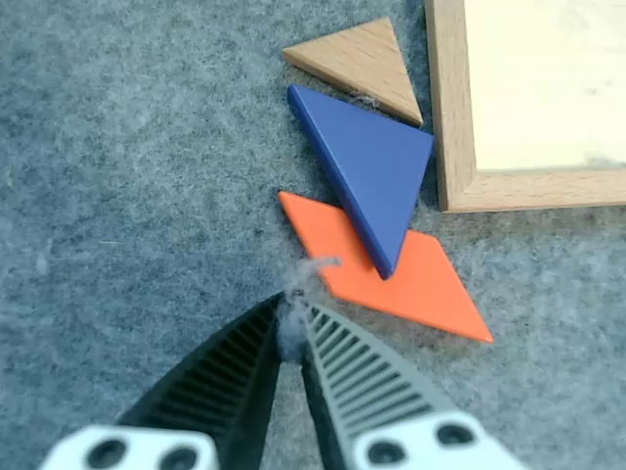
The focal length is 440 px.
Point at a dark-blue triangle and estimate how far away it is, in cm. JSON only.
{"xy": [375, 157], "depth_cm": 12.7}
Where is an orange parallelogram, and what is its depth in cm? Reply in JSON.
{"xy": [424, 293], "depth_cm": 12.5}
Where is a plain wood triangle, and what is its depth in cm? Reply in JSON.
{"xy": [359, 59], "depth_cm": 13.3}
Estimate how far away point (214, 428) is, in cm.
8.0
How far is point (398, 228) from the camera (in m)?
0.121
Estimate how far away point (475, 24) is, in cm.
14.0
